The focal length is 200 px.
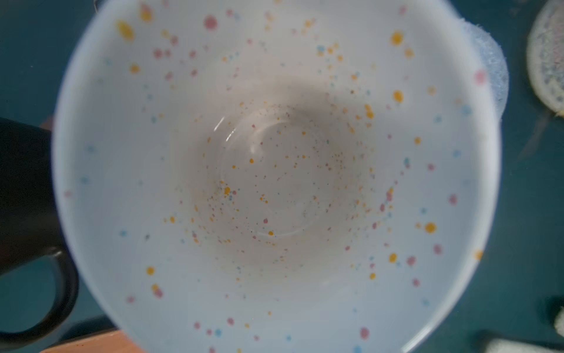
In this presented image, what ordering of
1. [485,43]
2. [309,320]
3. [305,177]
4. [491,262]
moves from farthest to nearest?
[491,262] → [485,43] → [305,177] → [309,320]

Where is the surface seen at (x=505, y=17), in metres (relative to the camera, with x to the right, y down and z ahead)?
(0.172, -0.125, 0.151)

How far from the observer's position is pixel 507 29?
0.15 m

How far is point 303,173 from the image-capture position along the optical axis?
0.416ft

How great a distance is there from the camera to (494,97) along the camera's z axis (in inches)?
5.95

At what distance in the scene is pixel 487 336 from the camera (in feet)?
0.60

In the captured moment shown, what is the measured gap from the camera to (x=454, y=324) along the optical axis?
18.2 cm

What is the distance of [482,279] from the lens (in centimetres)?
17.6

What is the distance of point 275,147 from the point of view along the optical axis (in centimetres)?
12.5

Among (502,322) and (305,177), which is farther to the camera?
(502,322)

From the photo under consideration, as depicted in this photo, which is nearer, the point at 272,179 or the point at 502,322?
the point at 272,179

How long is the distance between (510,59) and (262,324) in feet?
0.81

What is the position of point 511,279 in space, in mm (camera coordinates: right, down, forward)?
(208, 71, 175)

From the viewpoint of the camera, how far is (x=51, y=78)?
0.16 m

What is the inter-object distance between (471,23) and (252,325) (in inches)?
9.40

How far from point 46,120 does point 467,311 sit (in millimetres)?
402

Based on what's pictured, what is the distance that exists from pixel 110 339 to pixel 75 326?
38 mm
